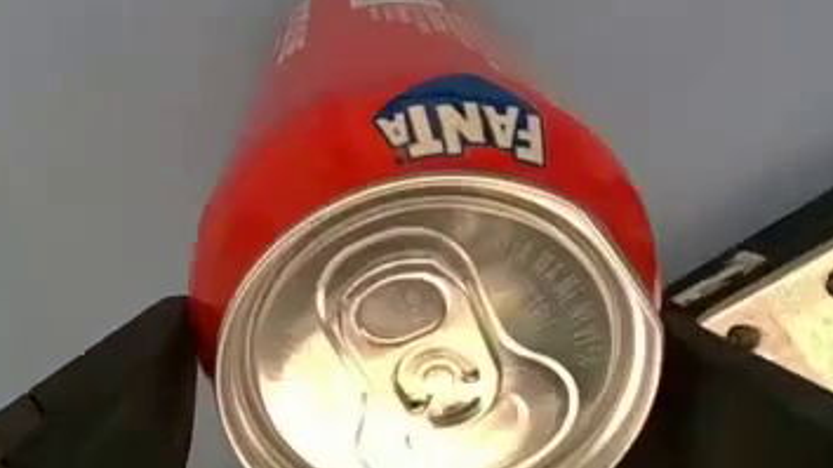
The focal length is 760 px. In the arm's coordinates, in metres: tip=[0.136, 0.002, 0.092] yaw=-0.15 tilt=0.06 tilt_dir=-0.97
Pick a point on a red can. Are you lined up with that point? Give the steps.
Red can: at (424, 295)
Going straight down, the gripper lands at: (430, 345)
Gap right in the image ≈ -0.005 m
Gap up in the image ≈ 0.021 m
Image right, in the arm's axes = (cos(yaw), sin(yaw)) = (cos(-0.15), sin(-0.15)) = (0.989, -0.149)
Image up, in the arm's axes = (-sin(yaw), cos(yaw)) = (0.149, 0.989)
Move = gap right × image right + gap up × image up = -0.005 × (0.989, -0.149) + 0.021 × (0.149, 0.989) = (-0.002, 0.022) m
Goal = tip + move = (0.136, 0.002) + (-0.002, 0.022) = (0.134, 0.024) m
Length of the move = √((-0.002)² + 0.022²) = 0.022 m
Lined up (within 0.02 m)? 0.022 ≥ 0.02, so no
